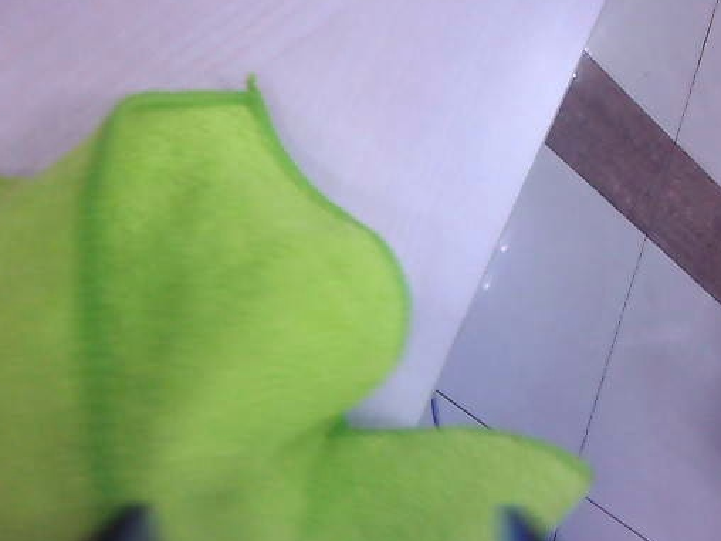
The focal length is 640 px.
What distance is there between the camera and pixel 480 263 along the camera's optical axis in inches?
9.50

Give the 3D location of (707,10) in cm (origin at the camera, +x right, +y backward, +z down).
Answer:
(96.3, -174.3, -72.2)

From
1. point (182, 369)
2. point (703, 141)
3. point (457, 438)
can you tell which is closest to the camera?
point (182, 369)

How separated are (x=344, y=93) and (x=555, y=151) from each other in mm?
1197

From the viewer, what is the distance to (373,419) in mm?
208

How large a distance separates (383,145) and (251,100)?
0.050 meters

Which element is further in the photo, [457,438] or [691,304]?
[691,304]

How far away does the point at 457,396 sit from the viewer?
42.90 inches

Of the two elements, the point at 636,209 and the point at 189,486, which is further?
the point at 636,209

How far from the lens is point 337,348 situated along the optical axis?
7.71 inches

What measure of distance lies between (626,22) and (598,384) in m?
0.910

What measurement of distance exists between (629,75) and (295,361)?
1.562 m

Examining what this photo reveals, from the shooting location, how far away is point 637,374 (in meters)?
1.294

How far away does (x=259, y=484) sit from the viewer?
0.172 meters

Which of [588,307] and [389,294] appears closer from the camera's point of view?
[389,294]

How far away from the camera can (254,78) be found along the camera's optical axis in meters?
0.211

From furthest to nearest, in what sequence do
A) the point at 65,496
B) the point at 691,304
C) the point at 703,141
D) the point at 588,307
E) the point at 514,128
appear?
the point at 703,141 → the point at 691,304 → the point at 588,307 → the point at 514,128 → the point at 65,496

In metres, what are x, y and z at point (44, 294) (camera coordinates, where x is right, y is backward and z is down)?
(-0.074, -0.156, 0.006)

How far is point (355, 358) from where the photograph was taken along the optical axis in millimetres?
200

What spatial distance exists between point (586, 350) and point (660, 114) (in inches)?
26.52

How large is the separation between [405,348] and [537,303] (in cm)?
105.1

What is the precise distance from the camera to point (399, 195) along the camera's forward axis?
230mm

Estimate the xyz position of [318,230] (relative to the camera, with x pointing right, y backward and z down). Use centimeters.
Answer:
(-1.3, -20.5, -1.3)
